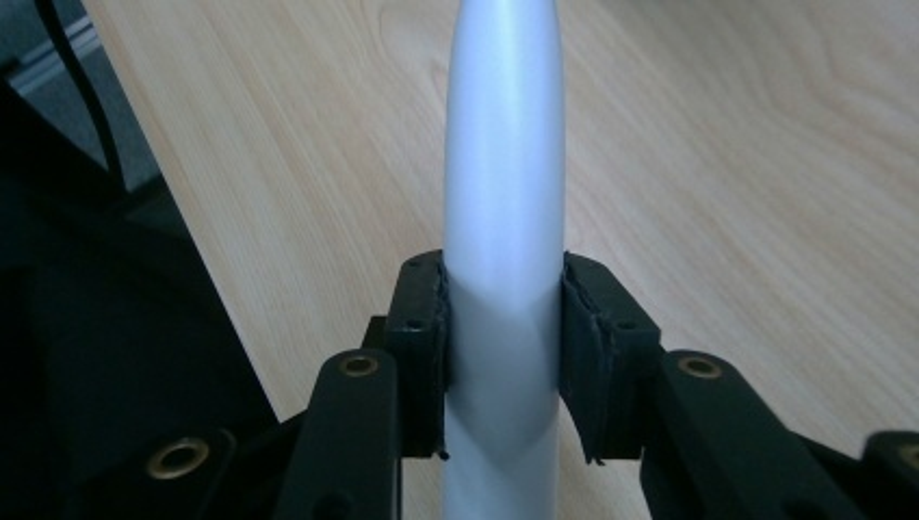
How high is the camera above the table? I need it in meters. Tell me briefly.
The camera is at 0.177 metres.
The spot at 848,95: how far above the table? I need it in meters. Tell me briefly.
It's 0.000 metres up.
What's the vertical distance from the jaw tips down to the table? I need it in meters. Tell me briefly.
The tips are 0.066 metres up.
